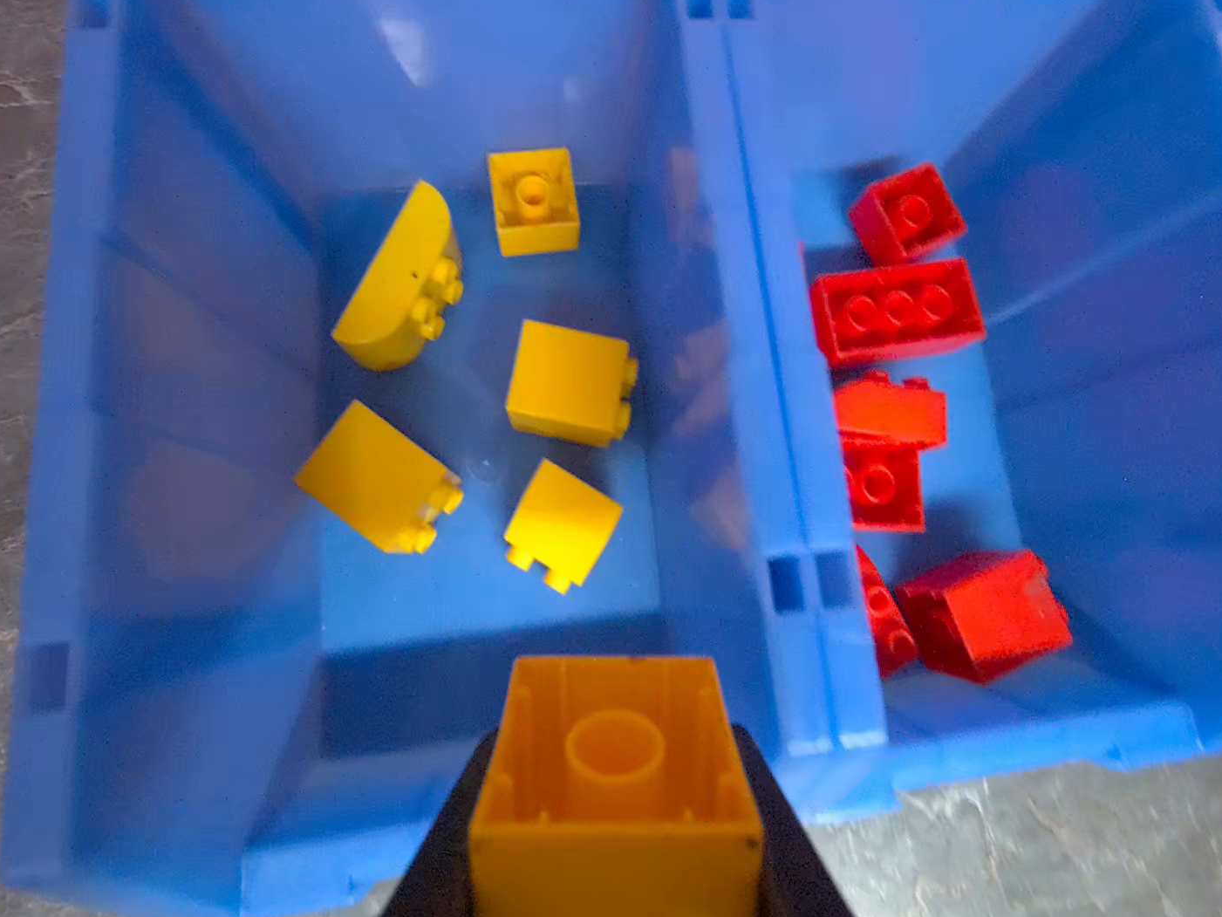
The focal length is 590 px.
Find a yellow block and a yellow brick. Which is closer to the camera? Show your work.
Yellow block: at (616, 835), depth ≈ 6.4 cm
Yellow brick: at (576, 370), depth ≈ 20.8 cm
Comparison: 6.4 < 20.8
Closer: yellow block
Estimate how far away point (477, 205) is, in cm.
24.7
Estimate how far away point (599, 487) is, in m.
0.23
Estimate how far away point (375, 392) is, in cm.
23.1
